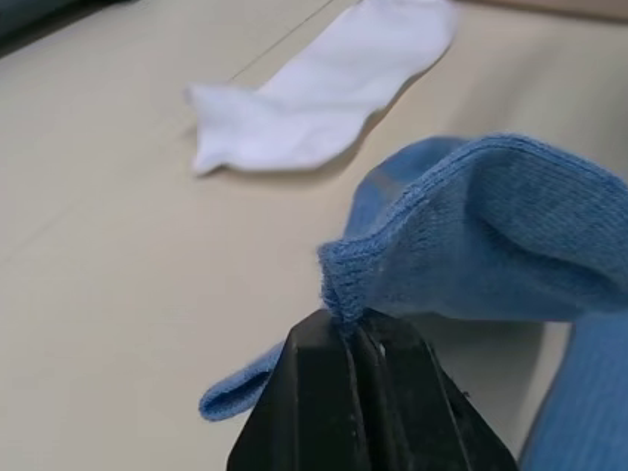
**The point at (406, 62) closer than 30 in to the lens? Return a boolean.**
True

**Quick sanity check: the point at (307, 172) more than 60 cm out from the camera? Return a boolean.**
False

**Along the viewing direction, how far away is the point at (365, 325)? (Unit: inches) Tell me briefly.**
The camera is separated from the point at (365, 325) by 3.2 in.

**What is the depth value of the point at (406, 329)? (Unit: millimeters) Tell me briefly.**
In this image, the depth of the point at (406, 329) is roughly 80 mm.

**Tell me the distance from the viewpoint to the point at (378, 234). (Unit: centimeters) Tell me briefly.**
The camera sees the point at (378, 234) at a depth of 8.9 cm.

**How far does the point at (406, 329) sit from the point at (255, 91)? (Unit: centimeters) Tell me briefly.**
Between the point at (255, 91) and the point at (406, 329), the distance is 27.5 cm.

